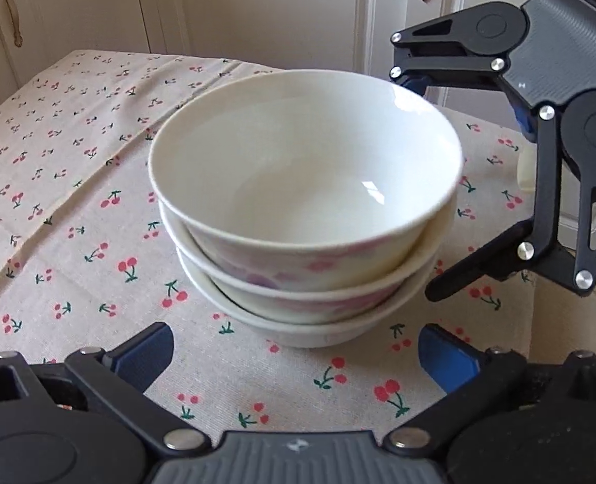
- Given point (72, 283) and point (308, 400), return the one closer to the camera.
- The closer one is point (308, 400).
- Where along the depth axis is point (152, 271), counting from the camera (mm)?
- I'd say 202 millimeters.
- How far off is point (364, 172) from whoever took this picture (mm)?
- About 173 millimeters from the camera.
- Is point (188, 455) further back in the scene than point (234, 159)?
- Nope.
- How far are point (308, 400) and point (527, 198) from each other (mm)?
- I'd say 194 millimeters.
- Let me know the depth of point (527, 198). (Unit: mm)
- About 228 millimeters from the camera.
